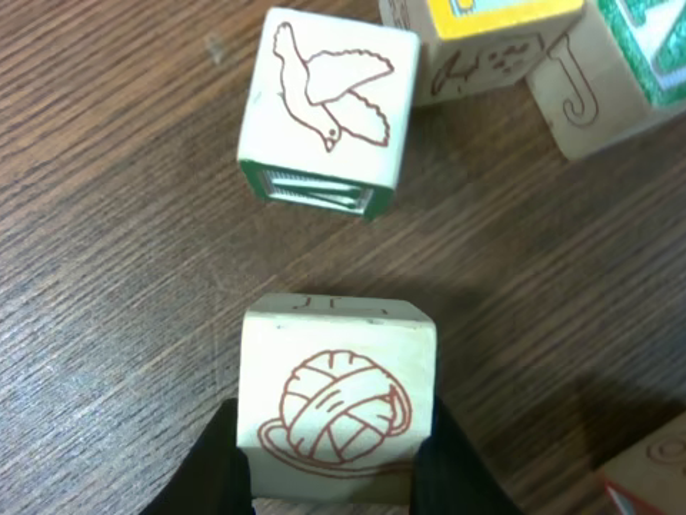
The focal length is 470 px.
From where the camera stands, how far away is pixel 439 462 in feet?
0.22

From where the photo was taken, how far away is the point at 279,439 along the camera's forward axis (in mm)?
75

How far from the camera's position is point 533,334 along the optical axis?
11.1 centimetres

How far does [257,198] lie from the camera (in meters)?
0.11

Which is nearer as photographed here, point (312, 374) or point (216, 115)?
point (312, 374)

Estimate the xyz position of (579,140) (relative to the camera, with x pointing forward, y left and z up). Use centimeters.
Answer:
(10.8, -5.4, 2.7)

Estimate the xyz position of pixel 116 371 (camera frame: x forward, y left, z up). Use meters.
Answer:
(0.106, 0.053, -0.026)

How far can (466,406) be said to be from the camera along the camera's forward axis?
108 millimetres

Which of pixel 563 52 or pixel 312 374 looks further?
pixel 563 52

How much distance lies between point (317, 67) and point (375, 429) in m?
0.06

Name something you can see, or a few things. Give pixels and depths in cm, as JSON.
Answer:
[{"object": "bird", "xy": [330, 87], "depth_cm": 8.3}, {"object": "yarn ball", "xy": [337, 408], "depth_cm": 7.5}]

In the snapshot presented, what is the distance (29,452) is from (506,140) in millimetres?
134

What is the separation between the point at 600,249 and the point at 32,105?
144 millimetres

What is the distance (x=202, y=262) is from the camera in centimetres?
10.9

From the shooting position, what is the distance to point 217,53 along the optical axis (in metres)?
0.12

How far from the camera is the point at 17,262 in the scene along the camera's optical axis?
10.7 cm

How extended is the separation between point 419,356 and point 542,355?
1.95 inches

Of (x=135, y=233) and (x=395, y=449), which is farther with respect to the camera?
(x=135, y=233)
